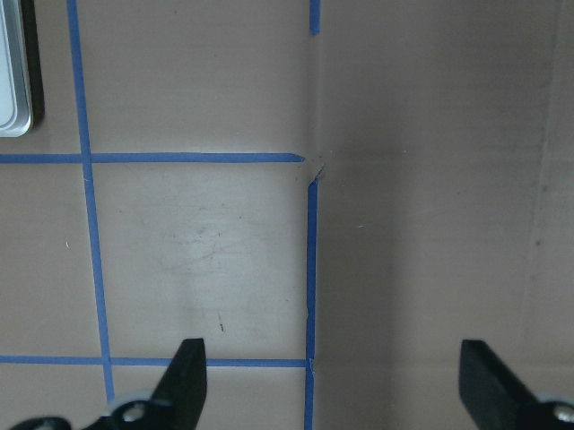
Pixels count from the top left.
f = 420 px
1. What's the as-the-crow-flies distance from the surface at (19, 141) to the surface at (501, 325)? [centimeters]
56.6 centimeters
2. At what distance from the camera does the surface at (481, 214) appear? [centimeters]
44.9 centimeters
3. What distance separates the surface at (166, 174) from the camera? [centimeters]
44.1 centimeters
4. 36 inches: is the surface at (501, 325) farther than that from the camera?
nope
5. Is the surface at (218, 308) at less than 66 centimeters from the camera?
yep
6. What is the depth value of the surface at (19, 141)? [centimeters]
43.3 centimeters
